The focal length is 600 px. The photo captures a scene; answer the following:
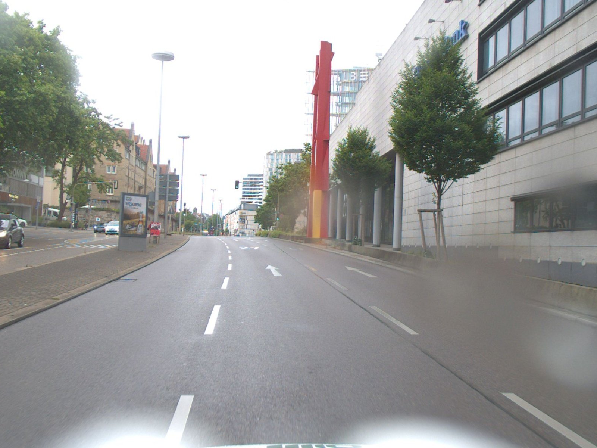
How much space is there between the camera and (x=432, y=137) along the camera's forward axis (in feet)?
68.2

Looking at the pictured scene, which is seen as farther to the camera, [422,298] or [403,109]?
[403,109]

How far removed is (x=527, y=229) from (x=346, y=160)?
14920 millimetres

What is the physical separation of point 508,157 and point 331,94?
27234 mm

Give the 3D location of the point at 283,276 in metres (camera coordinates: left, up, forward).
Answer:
(0.47, -1.51, 18.25)

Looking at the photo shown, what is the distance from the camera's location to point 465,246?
3046 centimetres

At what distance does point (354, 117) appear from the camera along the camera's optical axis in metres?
64.7

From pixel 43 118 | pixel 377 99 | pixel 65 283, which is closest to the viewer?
pixel 65 283

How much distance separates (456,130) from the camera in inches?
908

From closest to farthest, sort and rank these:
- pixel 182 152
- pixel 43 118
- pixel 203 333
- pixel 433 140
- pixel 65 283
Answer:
1. pixel 203 333
2. pixel 65 283
3. pixel 433 140
4. pixel 43 118
5. pixel 182 152

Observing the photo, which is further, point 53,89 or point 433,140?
point 53,89

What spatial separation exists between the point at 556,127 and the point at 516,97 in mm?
2935

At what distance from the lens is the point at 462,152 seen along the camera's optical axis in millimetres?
21016

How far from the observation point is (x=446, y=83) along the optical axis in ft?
69.6

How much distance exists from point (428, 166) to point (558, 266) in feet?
18.5

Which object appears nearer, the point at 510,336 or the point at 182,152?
the point at 510,336

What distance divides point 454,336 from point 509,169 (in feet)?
61.7

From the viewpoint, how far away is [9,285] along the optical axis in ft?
40.4

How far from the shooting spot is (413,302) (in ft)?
40.9

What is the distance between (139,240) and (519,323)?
21517 millimetres

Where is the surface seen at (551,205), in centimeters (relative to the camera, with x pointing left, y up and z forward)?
(-1128, 78, 2721)

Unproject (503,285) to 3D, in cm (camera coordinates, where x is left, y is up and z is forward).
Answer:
(-478, -136, 1422)

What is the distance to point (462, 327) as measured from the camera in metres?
9.32
